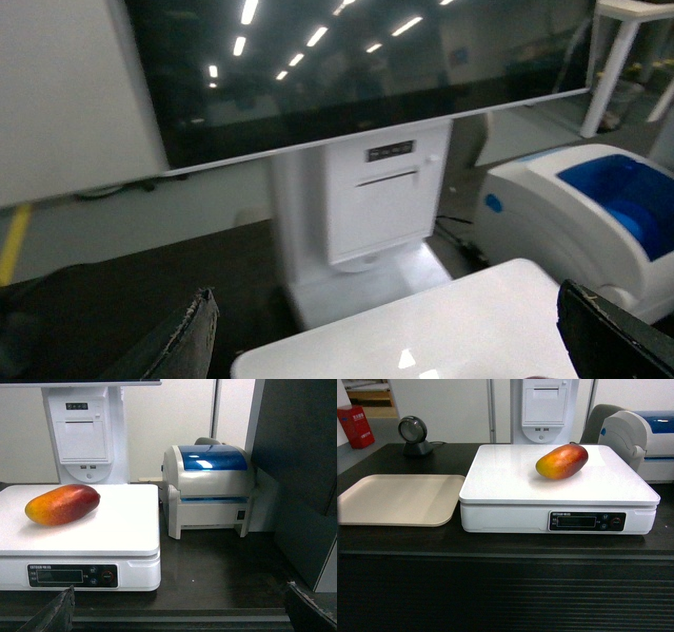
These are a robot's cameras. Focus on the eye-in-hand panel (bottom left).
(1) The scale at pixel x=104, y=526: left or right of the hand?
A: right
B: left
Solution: B
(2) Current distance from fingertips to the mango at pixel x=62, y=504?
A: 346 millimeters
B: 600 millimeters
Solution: A
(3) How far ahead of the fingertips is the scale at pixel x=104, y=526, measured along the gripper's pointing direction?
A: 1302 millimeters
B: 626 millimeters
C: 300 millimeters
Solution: C
